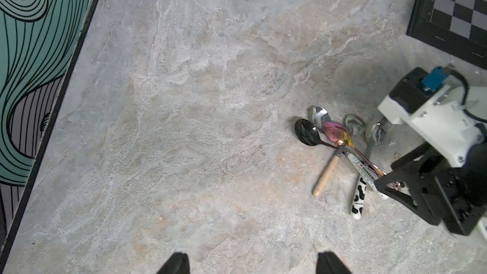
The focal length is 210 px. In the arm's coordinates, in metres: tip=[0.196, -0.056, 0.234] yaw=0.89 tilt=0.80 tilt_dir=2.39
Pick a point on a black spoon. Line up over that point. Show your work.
Black spoon: pixel (305, 130)
Going straight down, the gripper lands at: (242, 232)
Offset right in the image ~ 0.104 m
Offset up in the image ~ 0.150 m
Image right, in the arm's axes = (cos(yaw), sin(yaw)) = (cos(0.89), sin(0.89)) = (0.629, 0.777)
Image up, in the arm's axes = (-sin(yaw), cos(yaw)) = (-0.777, 0.629)
Move = offset right * image right + offset up * image up = 0.104 * (0.629, 0.777) + 0.150 * (-0.777, 0.629) = (-0.051, 0.175) m
Goal = tip + move = (0.196, -0.056) + (-0.051, 0.175) = (0.145, 0.119) m
Distance to move = sqrt((-0.051)**2 + 0.175**2) = 0.182 m
Lined up before the move (within 0.02 m)? 0.182 >= 0.02, so no
